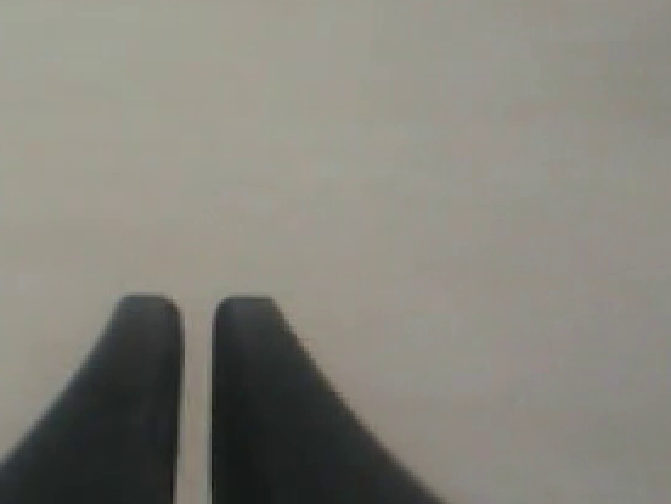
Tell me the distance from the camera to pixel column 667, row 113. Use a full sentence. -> Looking through the camera, pixel column 667, row 113 is about 52.5 cm away.
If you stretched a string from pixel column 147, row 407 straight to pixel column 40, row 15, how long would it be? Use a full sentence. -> Pixel column 147, row 407 and pixel column 40, row 15 sit about 52.9 cm from each other.
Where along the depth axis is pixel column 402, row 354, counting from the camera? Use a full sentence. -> The range from the camera to pixel column 402, row 354 is 40.3 cm.
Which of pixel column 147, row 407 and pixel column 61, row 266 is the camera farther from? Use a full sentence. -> In terms of distance to the camera, between pixel column 147, row 407 and pixel column 61, row 266 the larger belongs to pixel column 61, row 266.
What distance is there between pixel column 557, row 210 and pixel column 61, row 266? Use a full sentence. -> The direct distance between pixel column 557, row 210 and pixel column 61, row 266 works out to 18.8 cm.
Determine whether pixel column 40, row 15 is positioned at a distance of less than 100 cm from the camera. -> Yes
